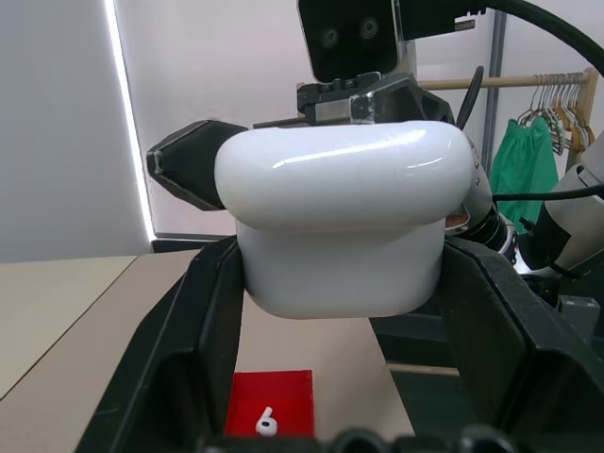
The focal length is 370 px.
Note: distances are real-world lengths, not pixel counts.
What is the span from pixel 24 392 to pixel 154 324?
0.436 metres

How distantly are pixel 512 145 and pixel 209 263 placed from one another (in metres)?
1.008

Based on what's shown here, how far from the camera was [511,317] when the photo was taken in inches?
2.48

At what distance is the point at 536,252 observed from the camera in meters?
0.321

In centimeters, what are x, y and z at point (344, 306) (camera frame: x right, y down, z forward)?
(1.0, 2.0, 9.2)

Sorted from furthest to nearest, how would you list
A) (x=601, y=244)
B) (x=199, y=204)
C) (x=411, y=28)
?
1. (x=601, y=244)
2. (x=411, y=28)
3. (x=199, y=204)

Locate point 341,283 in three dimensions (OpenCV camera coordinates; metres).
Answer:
(0.009, 0.014, 0.090)

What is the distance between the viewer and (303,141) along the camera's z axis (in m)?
0.074

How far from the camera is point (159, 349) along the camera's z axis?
0.204 ft

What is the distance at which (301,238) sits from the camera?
3.39 inches

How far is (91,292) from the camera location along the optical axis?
0.595m

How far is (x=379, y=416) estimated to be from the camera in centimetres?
31.4

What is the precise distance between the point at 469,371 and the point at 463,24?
0.510ft

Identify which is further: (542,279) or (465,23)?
(542,279)

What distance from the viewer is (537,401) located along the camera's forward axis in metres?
0.062

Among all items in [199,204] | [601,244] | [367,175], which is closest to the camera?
[367,175]

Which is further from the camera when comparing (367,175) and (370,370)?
(370,370)

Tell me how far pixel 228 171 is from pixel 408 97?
0.300ft

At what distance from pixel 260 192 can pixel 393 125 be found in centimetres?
3.1

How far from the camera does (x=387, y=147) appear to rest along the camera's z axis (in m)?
0.072

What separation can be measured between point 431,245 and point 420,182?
0.021m

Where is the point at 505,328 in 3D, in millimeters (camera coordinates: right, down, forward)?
(35, 17, 63)
